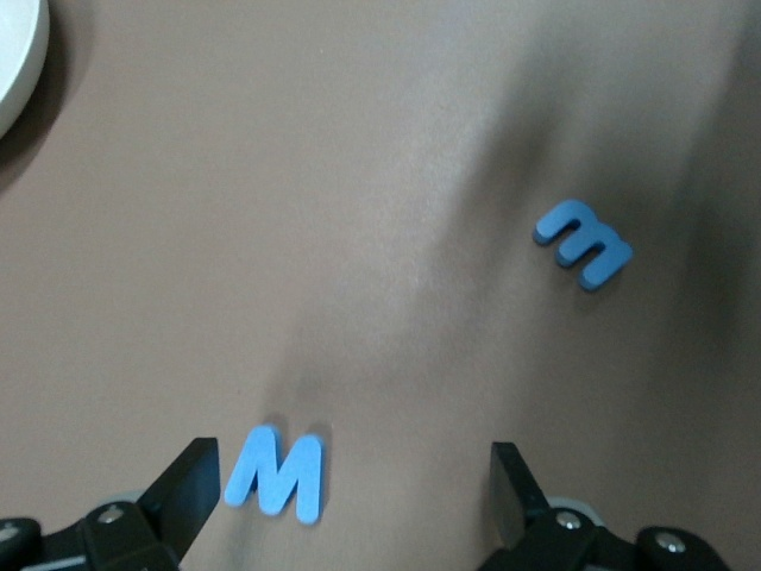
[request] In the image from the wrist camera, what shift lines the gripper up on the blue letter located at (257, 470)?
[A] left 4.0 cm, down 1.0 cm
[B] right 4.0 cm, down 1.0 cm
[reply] [A] left 4.0 cm, down 1.0 cm
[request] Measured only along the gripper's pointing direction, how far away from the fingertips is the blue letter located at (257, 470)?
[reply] 1.6 cm
